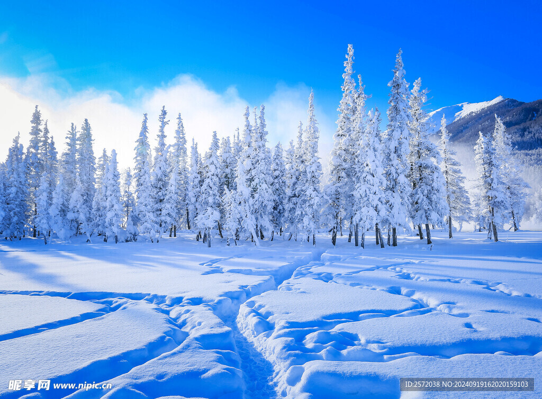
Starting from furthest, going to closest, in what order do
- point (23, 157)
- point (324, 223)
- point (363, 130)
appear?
point (23, 157)
point (324, 223)
point (363, 130)

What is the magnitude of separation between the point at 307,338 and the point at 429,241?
2642 centimetres

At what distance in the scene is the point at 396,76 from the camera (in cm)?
2611

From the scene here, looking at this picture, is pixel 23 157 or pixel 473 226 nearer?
pixel 23 157

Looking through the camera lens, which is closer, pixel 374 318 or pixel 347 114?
pixel 374 318

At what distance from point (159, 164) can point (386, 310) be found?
37432mm

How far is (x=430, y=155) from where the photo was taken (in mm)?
27750

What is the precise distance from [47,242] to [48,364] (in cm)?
4835

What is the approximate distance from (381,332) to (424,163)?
2539 cm

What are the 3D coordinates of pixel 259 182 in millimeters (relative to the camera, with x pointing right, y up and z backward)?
(-1580, 2211, -33188)

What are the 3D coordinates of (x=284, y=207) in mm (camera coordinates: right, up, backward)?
(1960, -1192, -36344)

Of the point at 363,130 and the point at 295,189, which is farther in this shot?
the point at 295,189

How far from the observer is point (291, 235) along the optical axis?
39.3 metres

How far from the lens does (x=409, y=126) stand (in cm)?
2812

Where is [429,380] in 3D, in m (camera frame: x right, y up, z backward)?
(2.94, -3.37, -4.64)

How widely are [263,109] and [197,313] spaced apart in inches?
1160

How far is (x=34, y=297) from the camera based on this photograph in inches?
398

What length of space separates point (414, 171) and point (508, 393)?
27645 mm

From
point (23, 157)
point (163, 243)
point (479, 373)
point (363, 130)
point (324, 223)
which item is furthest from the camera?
point (23, 157)

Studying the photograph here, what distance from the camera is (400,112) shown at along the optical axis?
25891 millimetres

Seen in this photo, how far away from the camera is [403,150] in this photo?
2567cm

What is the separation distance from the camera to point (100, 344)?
6027 mm

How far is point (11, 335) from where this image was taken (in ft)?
21.3
